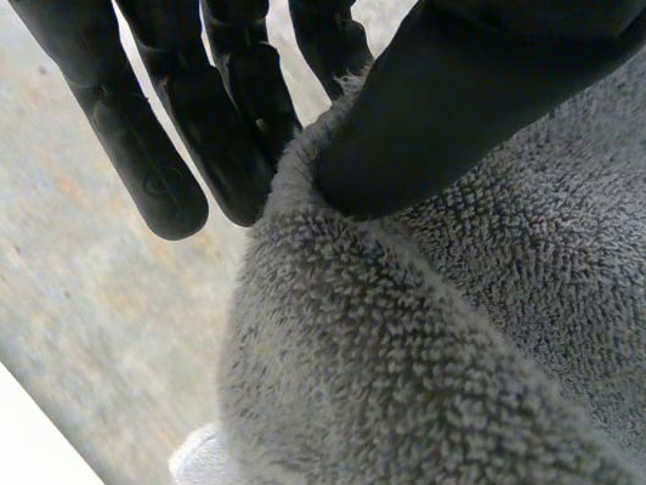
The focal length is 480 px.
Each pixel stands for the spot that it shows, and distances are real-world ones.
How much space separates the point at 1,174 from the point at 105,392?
13.42 inches

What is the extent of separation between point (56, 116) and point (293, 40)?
36.7cm

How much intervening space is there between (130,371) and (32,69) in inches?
17.88

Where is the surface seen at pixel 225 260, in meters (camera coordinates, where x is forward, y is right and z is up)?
(0.696, -0.144, -0.026)

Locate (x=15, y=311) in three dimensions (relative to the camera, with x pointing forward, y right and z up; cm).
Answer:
(64.9, -43.2, -9.7)

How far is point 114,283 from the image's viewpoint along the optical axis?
0.671 m

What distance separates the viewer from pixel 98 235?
2.193 ft

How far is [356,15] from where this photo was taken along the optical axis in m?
0.739

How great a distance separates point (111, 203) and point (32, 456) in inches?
14.42

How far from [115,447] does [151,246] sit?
0.290 m

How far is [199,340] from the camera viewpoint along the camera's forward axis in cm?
68.8

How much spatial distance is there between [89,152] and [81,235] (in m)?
0.119

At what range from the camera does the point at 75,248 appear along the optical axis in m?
0.663

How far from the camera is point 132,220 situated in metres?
0.677

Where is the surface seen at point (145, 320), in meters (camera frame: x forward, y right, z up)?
(0.676, -0.256, -0.112)

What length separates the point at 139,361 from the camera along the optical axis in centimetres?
67.4

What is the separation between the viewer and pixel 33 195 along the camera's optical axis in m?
0.655

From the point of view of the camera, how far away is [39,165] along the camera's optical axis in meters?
0.656
